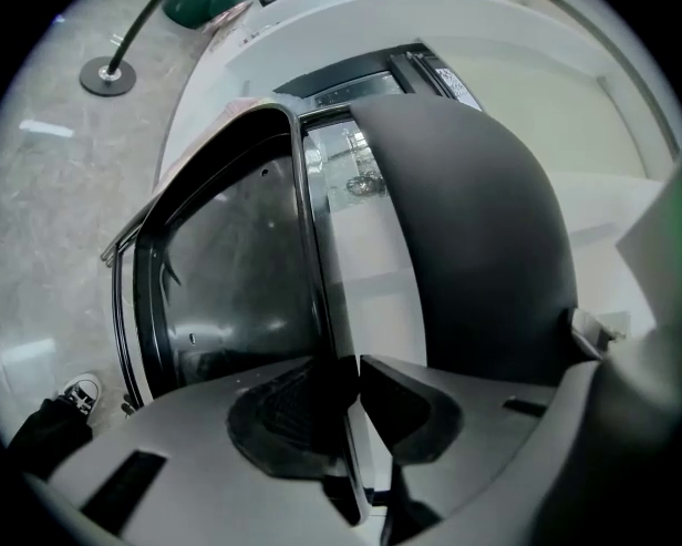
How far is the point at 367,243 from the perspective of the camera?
216 millimetres

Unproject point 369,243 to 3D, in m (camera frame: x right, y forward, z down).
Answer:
(0.037, 0.215, -0.039)

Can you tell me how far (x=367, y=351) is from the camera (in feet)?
0.793

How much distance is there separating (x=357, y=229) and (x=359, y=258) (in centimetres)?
3.9

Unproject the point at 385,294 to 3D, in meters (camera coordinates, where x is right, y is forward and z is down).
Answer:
(0.063, 0.227, 0.030)

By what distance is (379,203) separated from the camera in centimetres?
21.2

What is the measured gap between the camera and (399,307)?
224 millimetres

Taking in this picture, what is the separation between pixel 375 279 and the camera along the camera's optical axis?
225mm

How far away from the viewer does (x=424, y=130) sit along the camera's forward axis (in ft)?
0.437

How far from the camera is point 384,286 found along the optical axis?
0.737 ft

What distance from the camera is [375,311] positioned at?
235 mm

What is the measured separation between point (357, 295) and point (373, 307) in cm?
3.0

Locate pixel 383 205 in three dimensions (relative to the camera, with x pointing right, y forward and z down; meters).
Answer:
(0.057, 0.210, -0.091)

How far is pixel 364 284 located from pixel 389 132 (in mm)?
188

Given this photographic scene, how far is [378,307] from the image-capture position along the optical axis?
233 mm

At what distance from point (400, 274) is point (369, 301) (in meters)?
0.059
